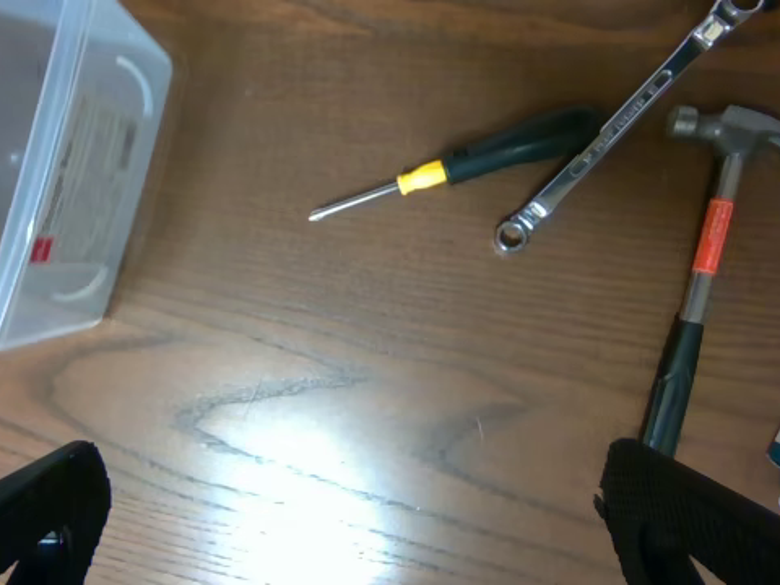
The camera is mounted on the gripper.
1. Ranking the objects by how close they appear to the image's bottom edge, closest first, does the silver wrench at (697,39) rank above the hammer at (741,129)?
no
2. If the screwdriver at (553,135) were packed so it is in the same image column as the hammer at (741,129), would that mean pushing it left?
no
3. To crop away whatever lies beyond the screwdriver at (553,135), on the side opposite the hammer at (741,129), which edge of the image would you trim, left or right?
left
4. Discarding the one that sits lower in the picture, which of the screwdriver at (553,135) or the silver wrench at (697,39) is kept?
the silver wrench
